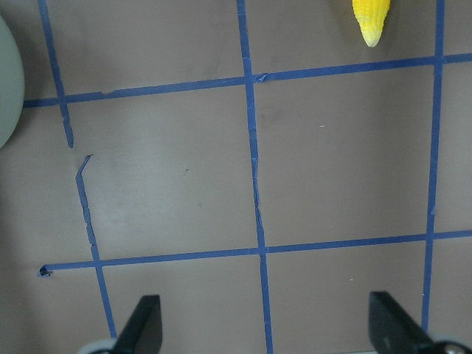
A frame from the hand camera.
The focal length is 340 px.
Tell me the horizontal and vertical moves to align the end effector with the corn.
Right: 14.0 cm, up: 20.7 cm.
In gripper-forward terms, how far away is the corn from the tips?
25.4 cm.
